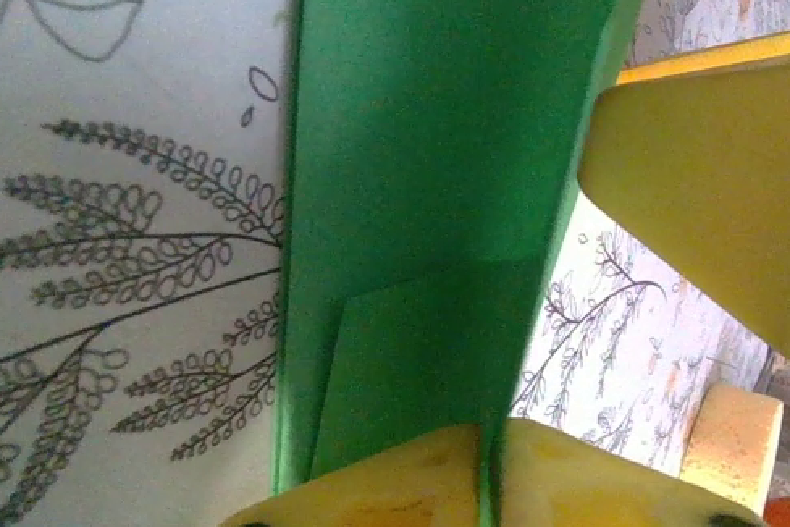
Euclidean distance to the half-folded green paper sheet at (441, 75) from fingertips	5.6 cm.
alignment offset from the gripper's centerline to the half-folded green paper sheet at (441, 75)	Left 0.7 cm, up 5.1 cm.
